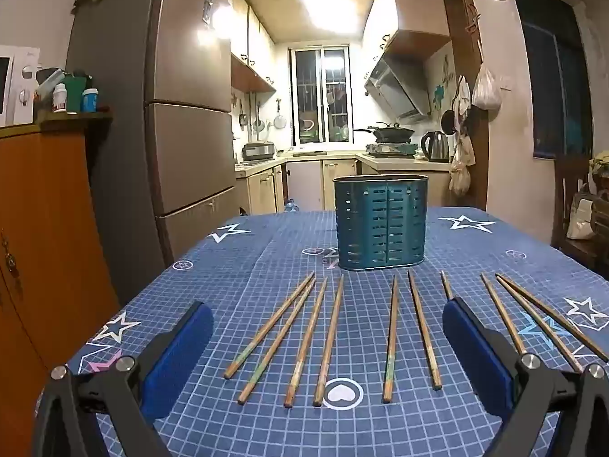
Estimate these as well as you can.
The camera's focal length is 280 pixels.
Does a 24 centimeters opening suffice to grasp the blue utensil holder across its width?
Yes.
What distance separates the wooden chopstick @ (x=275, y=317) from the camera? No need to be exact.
31 centimeters.
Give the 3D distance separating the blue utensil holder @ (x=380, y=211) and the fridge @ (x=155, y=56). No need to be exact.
79 centimeters.
